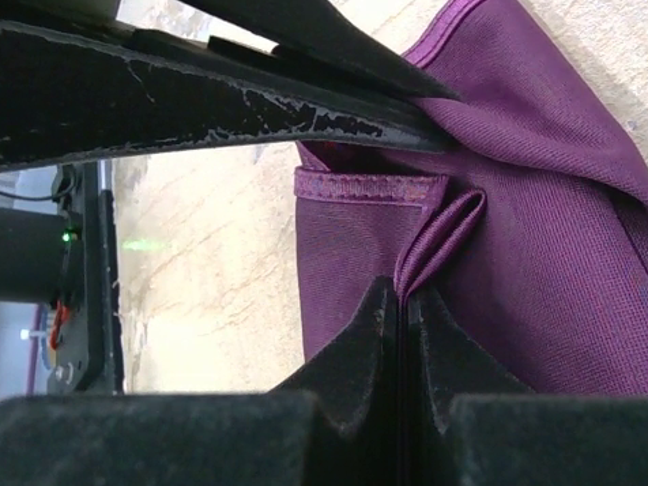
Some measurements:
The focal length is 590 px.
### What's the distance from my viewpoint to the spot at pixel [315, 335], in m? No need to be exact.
Approximately 0.17m.

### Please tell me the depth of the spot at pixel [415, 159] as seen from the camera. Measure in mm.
Approximately 142mm.

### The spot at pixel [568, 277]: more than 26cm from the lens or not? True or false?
False.

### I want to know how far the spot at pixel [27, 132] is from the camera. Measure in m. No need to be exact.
Approximately 0.08m.

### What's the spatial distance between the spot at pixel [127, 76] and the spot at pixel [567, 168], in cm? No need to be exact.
Approximately 8cm.

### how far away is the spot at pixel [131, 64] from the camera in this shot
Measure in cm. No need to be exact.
Approximately 8cm.

